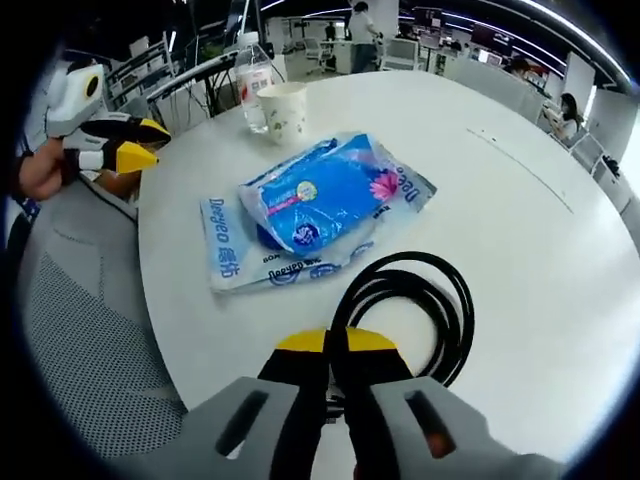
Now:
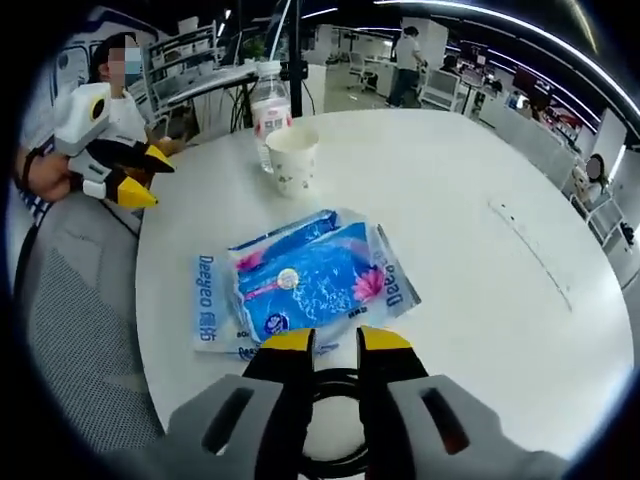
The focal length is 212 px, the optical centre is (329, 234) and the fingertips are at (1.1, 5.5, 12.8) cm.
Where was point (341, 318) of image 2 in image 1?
[367, 220]
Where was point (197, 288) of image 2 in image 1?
[212, 224]
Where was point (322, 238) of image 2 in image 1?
[330, 152]
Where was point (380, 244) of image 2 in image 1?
[385, 154]
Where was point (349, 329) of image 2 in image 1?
[377, 228]
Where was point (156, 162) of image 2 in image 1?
[151, 132]
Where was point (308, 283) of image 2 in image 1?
[326, 193]
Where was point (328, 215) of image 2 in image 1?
[328, 143]
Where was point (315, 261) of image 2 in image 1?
[328, 173]
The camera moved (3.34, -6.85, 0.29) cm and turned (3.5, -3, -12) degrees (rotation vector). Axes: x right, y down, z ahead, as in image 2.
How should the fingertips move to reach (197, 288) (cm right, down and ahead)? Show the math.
In image 1: (212, 224)
Lens distortion: too large to triangulate
Estimated depth ≈ 16.7 cm
Right of the camera ≈ -12.4 cm
Down from the camera ≈ 5.1 cm
From the fingertips = (right, down, depth) - fingertips = (-12.4, 5.1, 16.7) - (1.1, 5.5, 12.8) = (-13.5, -0.4, 3.9) cm
Is that point where the fingertips would close? no
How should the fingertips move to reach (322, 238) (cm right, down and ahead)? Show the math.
In image 1: (330, 152)
Lens distortion: small
With the camera's turn undone = (330, 152) rotated by (-3.5, 3, 12) degrees = (356, 169)
Shift in y = 169 - 238 = -69 px
Pixels from centre = 169 - 234 = -65 px
Depth = (focal length · move down - pixels from centre · move ahead) / shift = (212 · (-6.85) - (-65) · 0.29) / (-69) = (-1452.2 - (-18.85)) / (-69) = -1433.35 / (-69) = 20.8 cm
Right of the camera = (x - centre x) · depth / focal length = (322 - 329) · 20.8 / 212 = -0.7 cm
Down from the camera = (y - centre y) · depth / focal length = (238 - 234) · 20.8 / 212 = 0.4 cm
From the fingertips = (right, down, depth) - fingertips = (-0.7, 0.4, 20.8) - (1.1, 5.5, 12.8) = (-1.8, -5.1, 8.0) cm
Is that point where the fingertips would close? no
